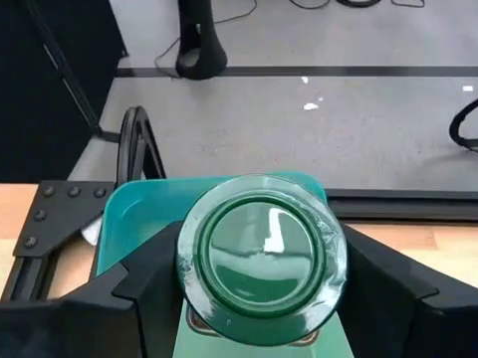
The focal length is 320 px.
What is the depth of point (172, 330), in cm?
8.4
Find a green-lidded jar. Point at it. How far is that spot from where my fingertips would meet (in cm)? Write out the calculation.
Where the fingertips would meet: at (249, 238), depth ≈ 11.0 cm
Green-lidded jar: at (262, 250), depth ≈ 7.8 cm
Forward = object depth - fingertip depth = 7.8 - 11.0 = -3.2 cm
Right of the fingertips ≈ 0.0 cm
Down from the fingertips ≈ -0.3 cm
Distance = sqrt(forward^2 + right^2 + down^2) = sqrt((-3.2)^2 + 0.0^2 + (-0.3)^2) = 3.2 cm
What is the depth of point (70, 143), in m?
1.221
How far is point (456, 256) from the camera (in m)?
0.227
